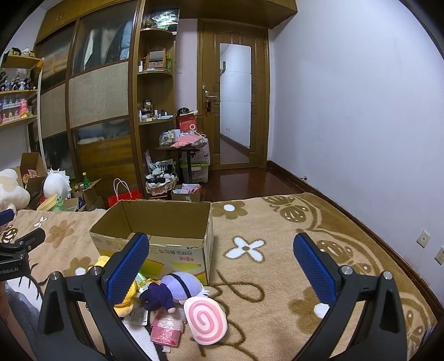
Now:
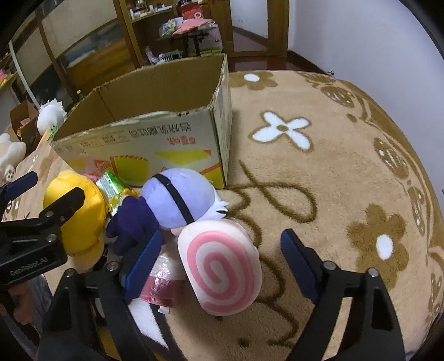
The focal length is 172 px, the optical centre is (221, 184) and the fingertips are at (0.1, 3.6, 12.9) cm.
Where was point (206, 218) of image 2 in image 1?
[198, 296]
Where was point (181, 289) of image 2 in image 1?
[180, 335]
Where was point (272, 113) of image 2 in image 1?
[240, 238]
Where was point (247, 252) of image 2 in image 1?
[219, 312]
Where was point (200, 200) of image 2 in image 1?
[195, 287]
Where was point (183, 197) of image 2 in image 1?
[187, 285]
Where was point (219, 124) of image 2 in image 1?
[206, 252]
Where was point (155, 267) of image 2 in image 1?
[165, 322]
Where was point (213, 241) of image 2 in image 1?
[202, 305]
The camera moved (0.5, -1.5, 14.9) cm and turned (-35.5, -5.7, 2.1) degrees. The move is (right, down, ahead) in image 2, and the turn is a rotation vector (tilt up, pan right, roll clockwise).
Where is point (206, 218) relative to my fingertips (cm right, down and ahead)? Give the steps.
In image 1: (198, 296)
Lens distortion: too large to triangulate
Estimated depth ≈ 13.9 cm
Right of the camera = (x - centre x) × depth / focal length = (206 - 221) × 13.9 / 172 = -1.2 cm
Down from the camera = (y - centre y) × depth / focal length = (218 - 184) × 13.9 / 172 = 2.7 cm
From the fingertips = (right, down, depth) - fingertips = (-1.2, 2.7, 13.9) - (0.1, 3.6, 12.9) = (-1.3, -0.9, 1.0) cm
Would the fingertips close on that exact spot? maybe
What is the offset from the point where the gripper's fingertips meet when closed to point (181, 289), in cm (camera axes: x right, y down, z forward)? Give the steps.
In image 1: (180, 335)
Lens distortion: too large to triangulate
Estimated depth ≈ 14.5 cm
Right of the camera ≈ -4.0 cm
Down from the camera ≈ 10.5 cm
From the fingertips = (right, down, depth) - fingertips = (-4.0, 10.5, 14.5) - (0.1, 3.6, 12.9) = (-4.1, 6.9, 1.6) cm
Would the fingertips close on that exact spot? no
